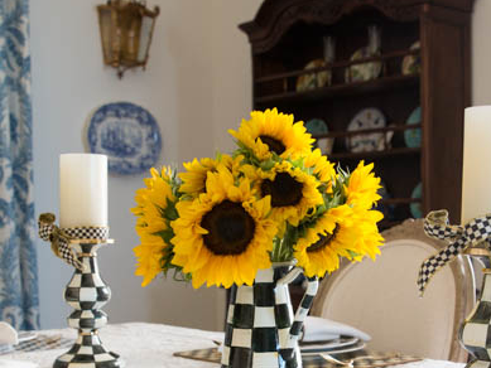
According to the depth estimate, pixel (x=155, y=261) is 1.8 m from the camera.
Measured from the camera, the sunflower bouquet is 1.7 m away.
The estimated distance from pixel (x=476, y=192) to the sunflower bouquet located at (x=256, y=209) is 0.3 m.
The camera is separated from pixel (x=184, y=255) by 1.7 m.
